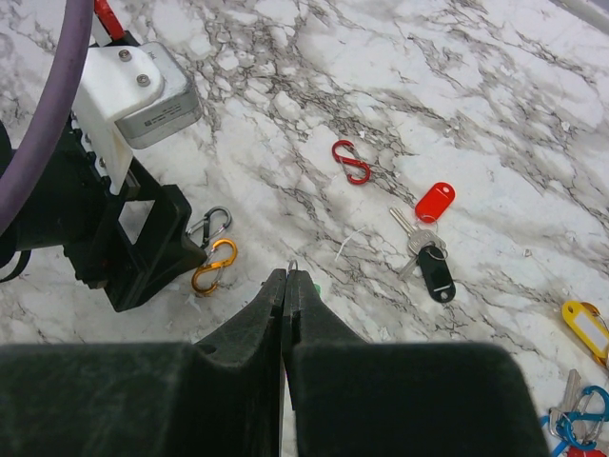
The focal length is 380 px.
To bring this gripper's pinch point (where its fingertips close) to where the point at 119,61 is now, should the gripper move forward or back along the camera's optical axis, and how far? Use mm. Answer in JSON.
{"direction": "forward", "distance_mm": 27}

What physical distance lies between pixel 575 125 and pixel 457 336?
254 millimetres

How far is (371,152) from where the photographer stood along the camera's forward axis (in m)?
0.362

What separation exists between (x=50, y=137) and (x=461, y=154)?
0.343m

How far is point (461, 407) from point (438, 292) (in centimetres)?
29.4

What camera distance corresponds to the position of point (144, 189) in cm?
22.2

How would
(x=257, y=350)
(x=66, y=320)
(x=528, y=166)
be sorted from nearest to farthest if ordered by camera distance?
(x=257, y=350) < (x=66, y=320) < (x=528, y=166)

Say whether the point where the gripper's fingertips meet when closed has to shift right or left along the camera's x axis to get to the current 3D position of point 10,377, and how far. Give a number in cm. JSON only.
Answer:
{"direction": "left", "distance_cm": 1.9}

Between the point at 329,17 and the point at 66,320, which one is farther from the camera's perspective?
the point at 329,17

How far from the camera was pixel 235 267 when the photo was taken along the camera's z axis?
1.051ft

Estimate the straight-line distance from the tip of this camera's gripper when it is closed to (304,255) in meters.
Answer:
0.174

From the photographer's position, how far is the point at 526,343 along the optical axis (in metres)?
0.292

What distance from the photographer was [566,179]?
0.348 m

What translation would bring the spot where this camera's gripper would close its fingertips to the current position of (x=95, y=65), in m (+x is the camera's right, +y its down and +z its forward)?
(-0.092, -0.096, 0.024)

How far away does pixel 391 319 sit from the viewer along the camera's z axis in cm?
30.1

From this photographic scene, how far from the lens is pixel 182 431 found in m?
0.031

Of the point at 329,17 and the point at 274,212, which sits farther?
the point at 329,17

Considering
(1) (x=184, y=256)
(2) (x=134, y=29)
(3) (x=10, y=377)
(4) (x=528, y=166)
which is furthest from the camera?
(2) (x=134, y=29)

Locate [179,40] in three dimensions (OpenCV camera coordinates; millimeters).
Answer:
(-146, -218, 426)

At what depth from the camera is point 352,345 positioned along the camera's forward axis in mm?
34

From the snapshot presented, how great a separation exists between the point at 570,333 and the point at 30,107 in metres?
0.554

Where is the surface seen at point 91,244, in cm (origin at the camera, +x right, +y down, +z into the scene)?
(-12.7, 0.8, 22.0)

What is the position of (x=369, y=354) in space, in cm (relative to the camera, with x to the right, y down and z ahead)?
(0.6, 1.1, 3.4)

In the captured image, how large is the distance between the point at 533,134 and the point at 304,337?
384 mm

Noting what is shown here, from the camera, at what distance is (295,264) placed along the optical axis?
320 millimetres

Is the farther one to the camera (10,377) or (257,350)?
(257,350)

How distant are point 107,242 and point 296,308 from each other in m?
0.172
